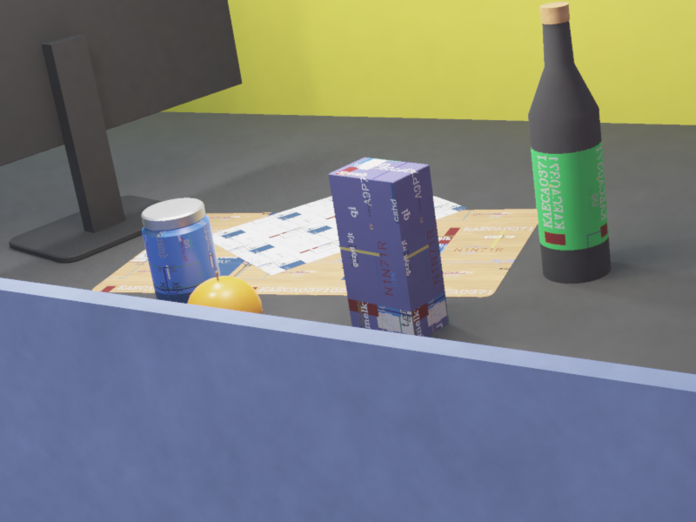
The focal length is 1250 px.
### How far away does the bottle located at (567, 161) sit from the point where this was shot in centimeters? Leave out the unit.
133

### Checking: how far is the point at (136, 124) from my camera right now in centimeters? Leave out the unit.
240

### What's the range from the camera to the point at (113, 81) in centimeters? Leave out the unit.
178

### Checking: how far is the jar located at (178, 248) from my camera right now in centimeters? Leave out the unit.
137

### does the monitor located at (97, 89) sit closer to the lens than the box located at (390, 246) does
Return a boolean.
false

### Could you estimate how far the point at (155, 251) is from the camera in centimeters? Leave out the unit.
138

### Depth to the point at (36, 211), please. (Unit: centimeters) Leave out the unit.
195

